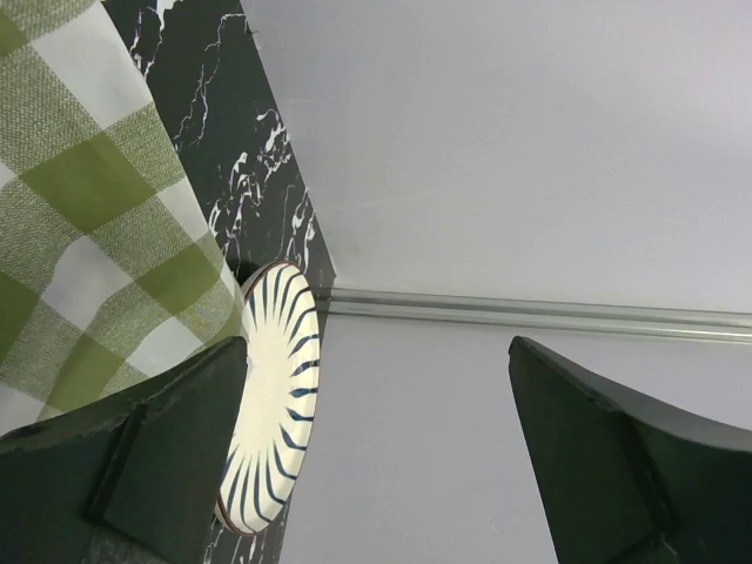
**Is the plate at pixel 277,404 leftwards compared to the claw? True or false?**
True

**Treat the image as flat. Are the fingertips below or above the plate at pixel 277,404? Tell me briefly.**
In the image, the fingertips are above the plate at pixel 277,404.

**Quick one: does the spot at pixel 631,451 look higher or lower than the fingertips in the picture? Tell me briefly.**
In the picture, the spot at pixel 631,451 appears lower than the fingertips.

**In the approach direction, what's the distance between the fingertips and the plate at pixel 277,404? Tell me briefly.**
9.4 cm.

